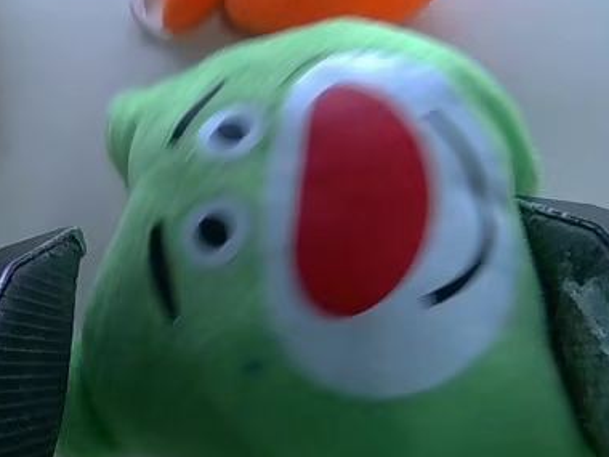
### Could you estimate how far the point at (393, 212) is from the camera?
3.5 inches

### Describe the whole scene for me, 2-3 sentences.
A green plush with a big red oval nose, a pale muzzle and a stitched black smile fills most of the view, with a dark ridged gripper finger on each side of it. Part of something orange shows at the top edge. The surface behind is plain and light grey, and the image is a bit blurry.

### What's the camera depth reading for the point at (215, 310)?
3.4 inches

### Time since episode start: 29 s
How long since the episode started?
29 s

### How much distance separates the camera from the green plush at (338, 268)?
3.4 inches

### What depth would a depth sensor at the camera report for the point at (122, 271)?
3.7 inches

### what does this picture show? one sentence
A close-up of a green plush toy with a red nose between two dark gripper fingers, on a light grey surface.

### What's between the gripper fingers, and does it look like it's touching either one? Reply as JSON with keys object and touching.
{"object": "green plush toy", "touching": true}

